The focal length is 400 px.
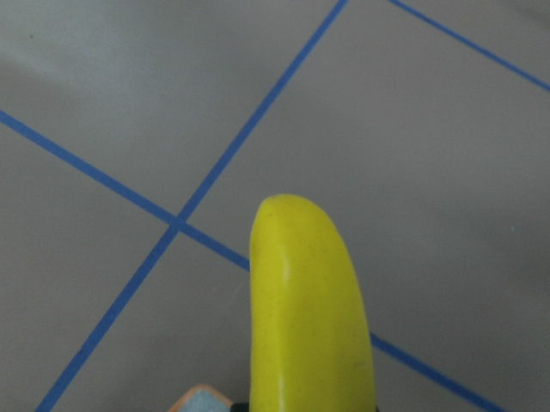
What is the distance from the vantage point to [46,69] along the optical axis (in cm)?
41.2

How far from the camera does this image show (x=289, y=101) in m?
0.444

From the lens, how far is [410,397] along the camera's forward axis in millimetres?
356

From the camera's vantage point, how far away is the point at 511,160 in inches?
18.17

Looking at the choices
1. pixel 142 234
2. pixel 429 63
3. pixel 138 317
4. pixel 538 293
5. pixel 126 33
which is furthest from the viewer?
pixel 429 63

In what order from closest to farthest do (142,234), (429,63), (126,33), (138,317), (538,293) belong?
1. (138,317)
2. (142,234)
3. (538,293)
4. (126,33)
5. (429,63)

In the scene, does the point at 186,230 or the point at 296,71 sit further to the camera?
the point at 296,71

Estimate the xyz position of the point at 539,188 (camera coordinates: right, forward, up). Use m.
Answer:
(0.301, 0.454, 0.022)

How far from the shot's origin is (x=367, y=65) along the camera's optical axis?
0.478 meters

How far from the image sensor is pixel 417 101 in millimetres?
471

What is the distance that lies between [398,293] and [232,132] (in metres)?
0.234

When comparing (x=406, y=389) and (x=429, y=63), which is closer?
(x=406, y=389)

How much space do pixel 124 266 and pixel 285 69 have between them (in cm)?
27.7

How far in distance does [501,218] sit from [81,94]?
1.520 feet

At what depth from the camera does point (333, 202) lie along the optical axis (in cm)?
41.1

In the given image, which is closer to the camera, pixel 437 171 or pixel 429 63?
pixel 437 171

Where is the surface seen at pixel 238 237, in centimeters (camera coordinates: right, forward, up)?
(-3.5, 38.3, -2.8)

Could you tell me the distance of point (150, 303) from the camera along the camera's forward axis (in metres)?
0.352

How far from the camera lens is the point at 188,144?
1.340ft

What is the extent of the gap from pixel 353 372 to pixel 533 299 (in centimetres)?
36.5

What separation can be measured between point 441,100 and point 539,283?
22.9 cm

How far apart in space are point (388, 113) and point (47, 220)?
1.217 ft

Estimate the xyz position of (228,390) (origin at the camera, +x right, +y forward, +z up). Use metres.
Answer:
(-0.040, 0.337, -0.155)
